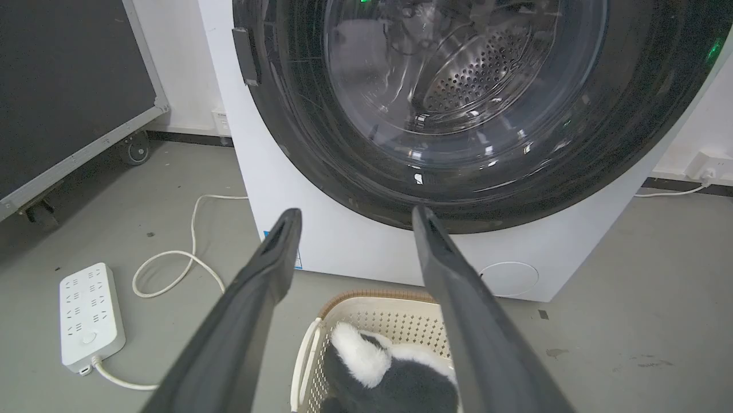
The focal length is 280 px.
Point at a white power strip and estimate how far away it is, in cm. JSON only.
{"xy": [93, 333], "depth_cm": 50.0}
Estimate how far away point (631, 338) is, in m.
0.53
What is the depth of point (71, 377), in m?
0.46
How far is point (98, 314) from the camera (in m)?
0.53
